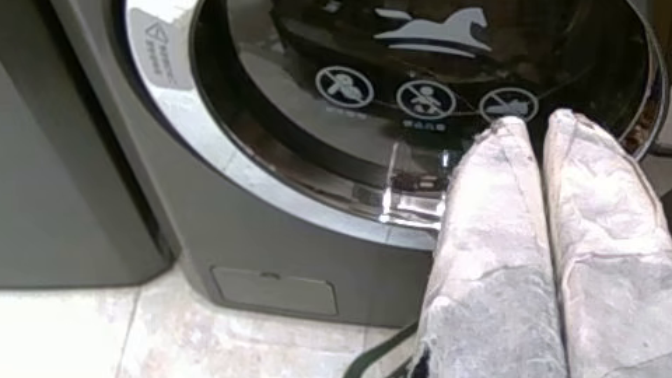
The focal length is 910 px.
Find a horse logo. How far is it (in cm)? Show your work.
Position in the image: (438, 37)
Endpoints: (375, 34), (473, 32)
Apparent size = sqrt((473 - 375)^2 + (34 - 32)^2) = 98 px
True size: about 8.1 cm
Depth = focal length * true size / apparent size = 910 * 8.1 / 98 = 75.2 cm
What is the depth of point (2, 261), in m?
1.194
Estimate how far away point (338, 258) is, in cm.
110.0
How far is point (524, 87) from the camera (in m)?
0.795
